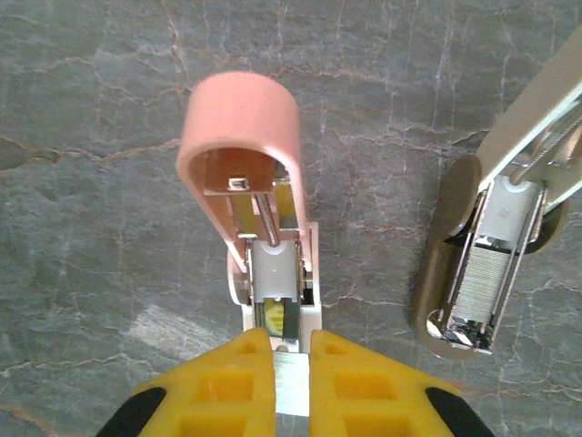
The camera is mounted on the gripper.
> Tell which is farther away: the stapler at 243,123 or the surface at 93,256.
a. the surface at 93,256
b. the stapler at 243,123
a.
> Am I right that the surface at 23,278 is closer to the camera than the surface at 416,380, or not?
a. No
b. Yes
a.
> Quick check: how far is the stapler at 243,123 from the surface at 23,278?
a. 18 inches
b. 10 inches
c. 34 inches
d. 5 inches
d.
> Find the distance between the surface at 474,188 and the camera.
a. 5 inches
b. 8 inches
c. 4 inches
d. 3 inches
c.
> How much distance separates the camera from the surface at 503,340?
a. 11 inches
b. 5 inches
b.
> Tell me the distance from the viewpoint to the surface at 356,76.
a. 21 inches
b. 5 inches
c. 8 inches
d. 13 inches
b.
